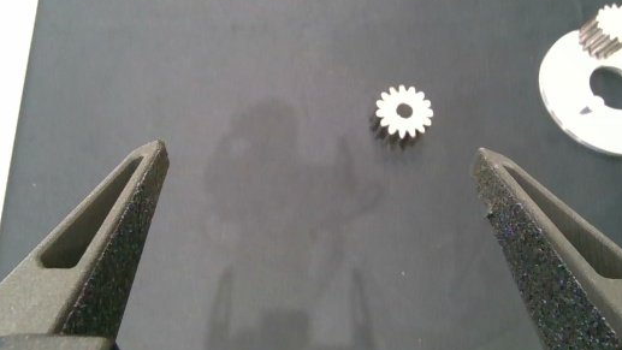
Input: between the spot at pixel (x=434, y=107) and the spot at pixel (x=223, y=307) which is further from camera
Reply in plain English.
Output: The spot at pixel (x=434, y=107) is farther.
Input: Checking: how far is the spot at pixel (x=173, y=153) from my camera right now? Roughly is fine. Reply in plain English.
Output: The spot at pixel (x=173, y=153) sits about 14 inches away.
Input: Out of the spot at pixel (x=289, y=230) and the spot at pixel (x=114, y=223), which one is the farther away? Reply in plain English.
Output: The spot at pixel (x=289, y=230) is further.
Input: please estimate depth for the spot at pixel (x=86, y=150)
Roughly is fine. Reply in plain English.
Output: Looks like 14 inches.
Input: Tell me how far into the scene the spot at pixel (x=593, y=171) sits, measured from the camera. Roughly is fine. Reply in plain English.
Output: About 15 inches from the camera.
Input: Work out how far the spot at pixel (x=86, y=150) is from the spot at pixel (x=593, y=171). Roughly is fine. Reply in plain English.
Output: About 19 inches, straight-line.
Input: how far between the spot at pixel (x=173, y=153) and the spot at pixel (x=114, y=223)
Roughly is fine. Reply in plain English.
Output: Close to 11 inches.
